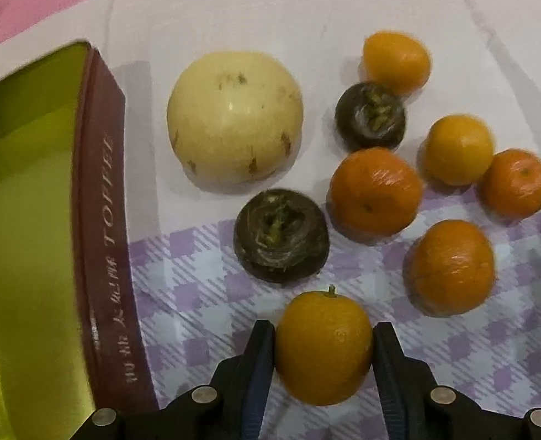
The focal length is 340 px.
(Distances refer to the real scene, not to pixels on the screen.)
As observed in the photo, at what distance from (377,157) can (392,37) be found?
8.1 cm

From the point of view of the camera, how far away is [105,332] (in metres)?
0.115

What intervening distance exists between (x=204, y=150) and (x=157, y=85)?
8.9 cm

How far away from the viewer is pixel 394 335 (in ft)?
0.340

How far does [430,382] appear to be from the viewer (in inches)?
3.04

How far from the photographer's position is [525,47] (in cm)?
19.1

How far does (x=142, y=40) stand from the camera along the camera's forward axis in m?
0.204

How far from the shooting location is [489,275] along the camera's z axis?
0.117 metres

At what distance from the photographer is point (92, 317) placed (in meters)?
0.110

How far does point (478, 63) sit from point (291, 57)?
5.11 inches

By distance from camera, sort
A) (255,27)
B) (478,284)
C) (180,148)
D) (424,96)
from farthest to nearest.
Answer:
(255,27)
(424,96)
(180,148)
(478,284)

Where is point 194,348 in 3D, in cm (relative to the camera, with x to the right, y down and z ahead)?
(-3.6, 5.7, 14.3)

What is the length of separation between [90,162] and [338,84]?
0.450 ft

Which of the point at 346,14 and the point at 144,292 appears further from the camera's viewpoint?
the point at 346,14

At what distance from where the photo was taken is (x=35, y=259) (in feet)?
0.530

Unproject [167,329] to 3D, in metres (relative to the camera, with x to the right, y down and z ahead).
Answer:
(-0.049, 0.049, 0.146)

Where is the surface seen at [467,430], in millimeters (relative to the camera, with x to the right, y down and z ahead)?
(42, 46, 54)

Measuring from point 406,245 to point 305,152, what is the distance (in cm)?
6.8

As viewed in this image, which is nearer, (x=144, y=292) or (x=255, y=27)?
(x=144, y=292)

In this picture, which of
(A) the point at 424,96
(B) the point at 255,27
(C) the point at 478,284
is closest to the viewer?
(C) the point at 478,284

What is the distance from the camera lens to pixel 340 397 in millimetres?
110

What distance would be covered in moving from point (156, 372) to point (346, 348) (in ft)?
0.297

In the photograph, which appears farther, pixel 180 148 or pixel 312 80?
pixel 312 80
